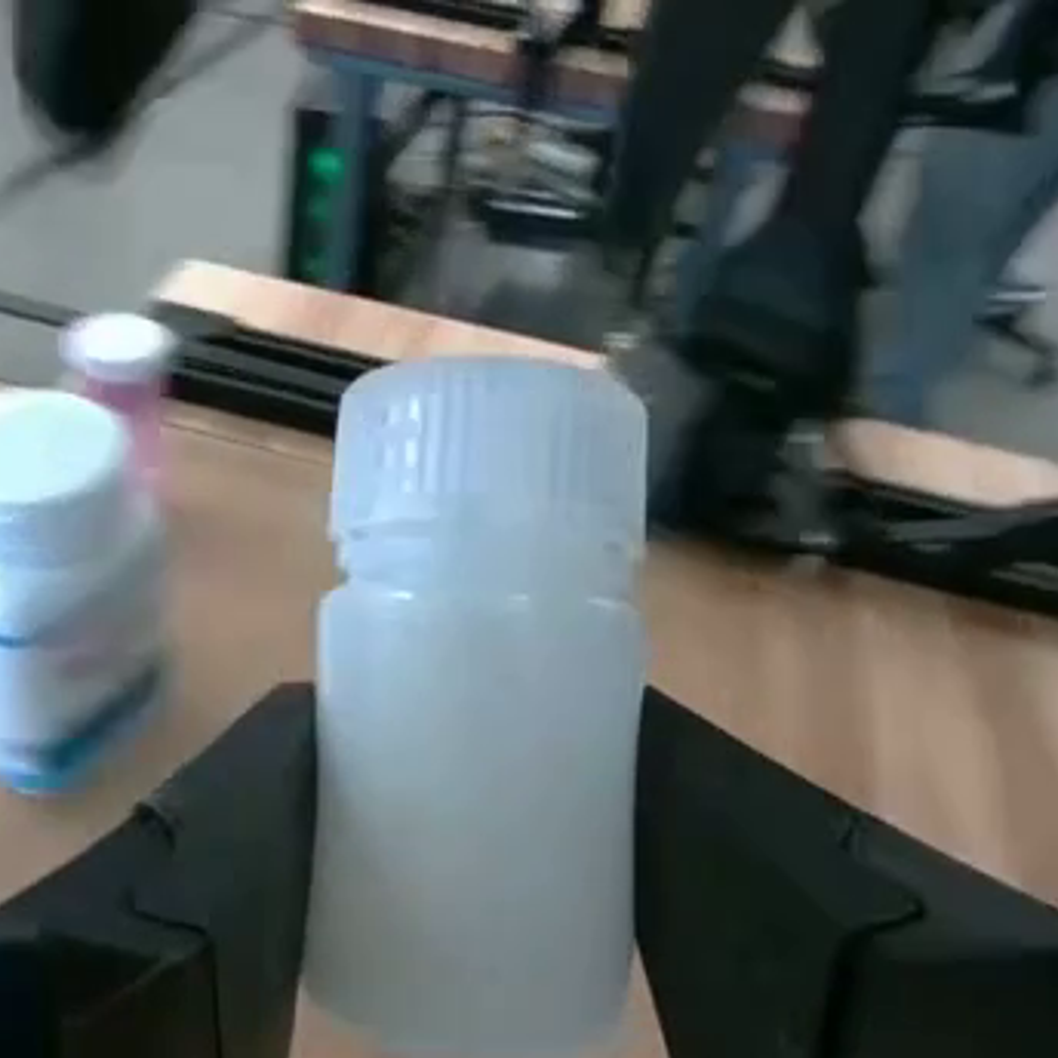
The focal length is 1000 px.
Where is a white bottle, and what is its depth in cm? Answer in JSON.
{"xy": [481, 619], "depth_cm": 9.1}
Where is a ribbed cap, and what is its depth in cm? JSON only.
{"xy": [481, 441], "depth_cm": 9.4}
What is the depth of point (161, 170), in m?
3.012
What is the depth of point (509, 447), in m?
0.094
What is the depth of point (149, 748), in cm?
24.6
